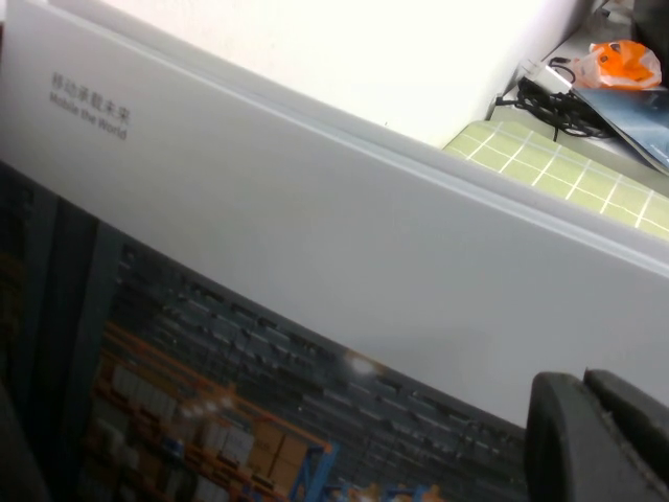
Does the surface at (395, 81) sit beyond the 36cm mark from the camera? -> Yes.
What's the z-distance of the surface at (629, 405) from the camera? I need it in centimetres. -> About 9.9cm.
depth from camera for the surface at (599, 400)
I need it in centimetres. -> About 10.1cm.
Find the depth of the surface at (621, 149). I need it in centimetres. -> About 88.5cm.
For the surface at (405, 105) and the surface at (610, 164), which is farther from the camera? -> The surface at (610, 164).
What's the camera depth reading for the surface at (604, 61)? I need it in centimetres. -> About 102.3cm.
